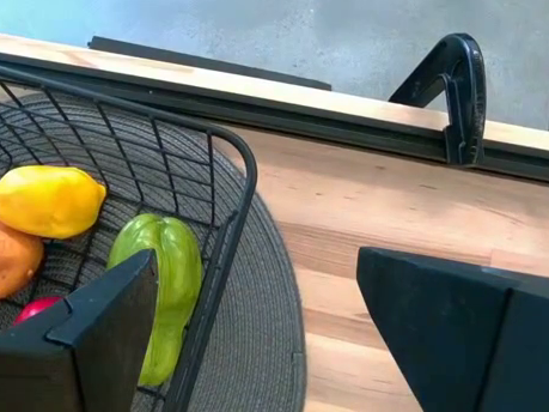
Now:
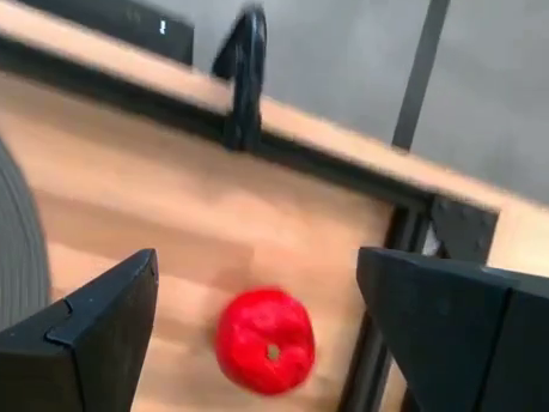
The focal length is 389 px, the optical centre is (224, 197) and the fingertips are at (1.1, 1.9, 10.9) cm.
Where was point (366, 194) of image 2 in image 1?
out of view
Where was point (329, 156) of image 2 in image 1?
out of view
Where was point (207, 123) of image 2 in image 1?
[428, 144]
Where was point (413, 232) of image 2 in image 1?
out of view
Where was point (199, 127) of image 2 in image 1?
[419, 149]
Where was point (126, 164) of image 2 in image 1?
[351, 191]
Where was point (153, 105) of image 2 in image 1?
[373, 135]
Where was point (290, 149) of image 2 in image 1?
[517, 157]
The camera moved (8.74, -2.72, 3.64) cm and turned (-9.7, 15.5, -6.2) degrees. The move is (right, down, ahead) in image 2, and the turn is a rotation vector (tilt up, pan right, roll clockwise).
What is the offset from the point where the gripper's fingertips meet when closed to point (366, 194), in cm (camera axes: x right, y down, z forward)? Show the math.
Match in image 1: out of view, so can't triangulate
Depth: about 30.7 cm
Right of the camera = (x - centre x) * depth / focal length = (366 - 224) * 30.7 / 389 = 11.2 cm
Down from the camera = (y - centre y) * depth / focal length = (194 - 197) * 30.7 / 389 = -0.2 cm
From the fingertips = (right, down, depth) - fingertips = (11.2, -0.2, 30.7) - (1.1, 1.9, 10.9) = (10.1, -2.1, 19.8) cm
Between the fingers? no
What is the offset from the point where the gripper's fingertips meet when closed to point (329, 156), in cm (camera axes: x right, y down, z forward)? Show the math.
Match in image 1: out of view, so can't triangulate
Depth: about 29.8 cm
Right of the camera = (x - centre x) * depth / focal length = (329 - 224) * 29.8 / 389 = 8.0 cm
Down from the camera = (y - centre y) * depth / focal length = (156 - 197) * 29.8 / 389 = -3.1 cm
From the fingertips = (right, down, depth) - fingertips = (8.0, -3.1, 29.8) - (1.1, 1.9, 10.9) = (6.9, -5.0, 18.9) cm
Between the fingers? no
